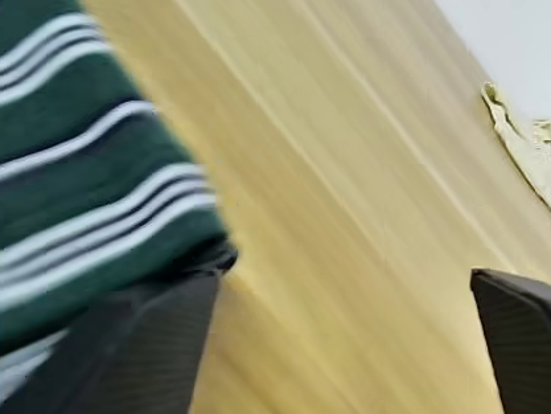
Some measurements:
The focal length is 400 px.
Q1. Compare the depth of point x=283, y=130 and point x=362, y=314; which is closer to the camera? Answer in a sentence.
A1. Checking point x=283, y=130 against point x=362, y=314, the one with less depth is point x=362, y=314.

Q2. depth from camera for point x=498, y=261
Give it in mm. Tell me briefly.
A2. Point x=498, y=261 sits 241 mm from the camera.

Q3. From this vantage point, how far off is point x=266, y=347 in mm? Tell me briefly.
A3. The image puts point x=266, y=347 at a depth of 113 mm.

Q4. How far is it from point x=498, y=261 over to point x=135, y=302 in mm? Tell me briefly.
A4. As the crow flies, point x=498, y=261 to point x=135, y=302 is 234 mm.

Q5. Need depth of point x=53, y=78 from the camera. Give it in mm. Tell me briefly.
A5. The camera sees point x=53, y=78 at a depth of 114 mm.

Q6. Guess how far point x=135, y=302 is from the lens. Give it in mm. Tell me briefly.
A6. The image puts point x=135, y=302 at a depth of 78 mm.

Q7. At what distance from the camera does point x=4, y=19 appear in mm? Tell me briefly.
A7. From the lens, point x=4, y=19 is about 119 mm away.

